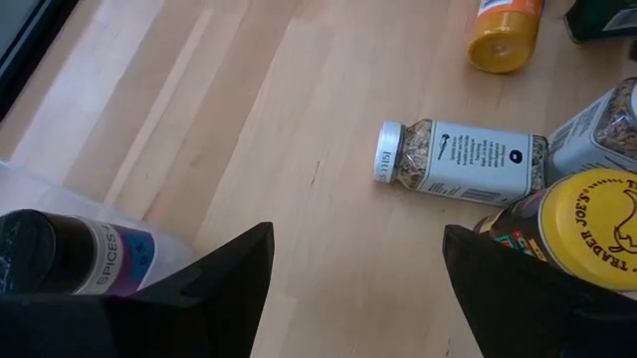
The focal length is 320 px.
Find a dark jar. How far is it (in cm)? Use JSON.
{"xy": [60, 253], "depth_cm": 14.9}
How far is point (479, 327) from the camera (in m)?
0.085
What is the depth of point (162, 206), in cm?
27.4
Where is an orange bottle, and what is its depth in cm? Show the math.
Location: (508, 36)
Edges: (474, 27), (536, 41)
Apparent span = sqrt((536 - 474)^2 + (41 - 27)^2) = 64 px
Physical span: about 4.5 cm
Depth = focal length * physical span / apparent span = 320 * 4.5 / 64 = 22.5 cm
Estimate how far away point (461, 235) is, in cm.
9.5
